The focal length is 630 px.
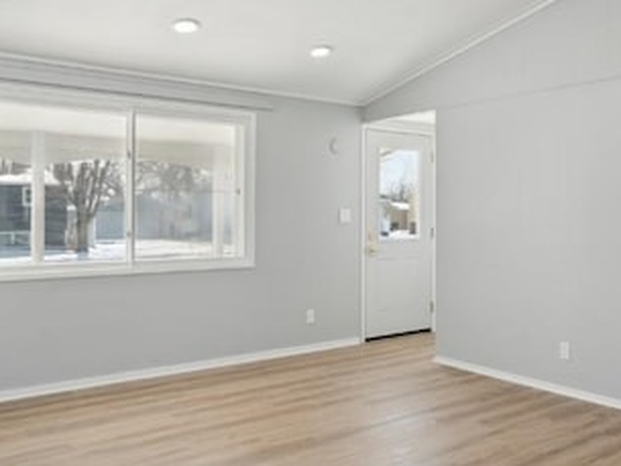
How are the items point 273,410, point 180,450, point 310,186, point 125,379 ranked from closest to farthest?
point 180,450 < point 273,410 < point 125,379 < point 310,186

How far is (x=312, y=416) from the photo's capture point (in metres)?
4.02

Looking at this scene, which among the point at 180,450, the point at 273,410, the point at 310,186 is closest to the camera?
the point at 180,450

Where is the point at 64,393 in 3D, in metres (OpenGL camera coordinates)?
(-1.74, -1.14, -4.62)

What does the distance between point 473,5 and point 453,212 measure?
1.68 metres

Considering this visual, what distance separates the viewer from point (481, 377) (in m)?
4.86

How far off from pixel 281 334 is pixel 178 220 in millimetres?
1390

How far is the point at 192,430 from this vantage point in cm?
381

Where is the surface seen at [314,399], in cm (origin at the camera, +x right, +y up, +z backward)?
(4, -116, -438)

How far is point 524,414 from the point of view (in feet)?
13.0

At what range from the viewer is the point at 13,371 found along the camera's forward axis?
14.7 feet

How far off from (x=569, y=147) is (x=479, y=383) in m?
1.87

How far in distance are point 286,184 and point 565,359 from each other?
9.14ft

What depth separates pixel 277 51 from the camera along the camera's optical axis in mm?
4785

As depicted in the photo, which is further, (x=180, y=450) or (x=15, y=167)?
(x=15, y=167)

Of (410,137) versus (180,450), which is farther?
(410,137)

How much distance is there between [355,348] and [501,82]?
278 cm

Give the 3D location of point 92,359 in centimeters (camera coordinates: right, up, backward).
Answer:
(-160, -93, -480)

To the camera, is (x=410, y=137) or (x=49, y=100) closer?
(x=49, y=100)

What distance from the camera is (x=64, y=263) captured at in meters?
4.71

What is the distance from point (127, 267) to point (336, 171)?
2.14 metres

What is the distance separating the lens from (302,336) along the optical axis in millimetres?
5837

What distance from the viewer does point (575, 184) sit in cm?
427
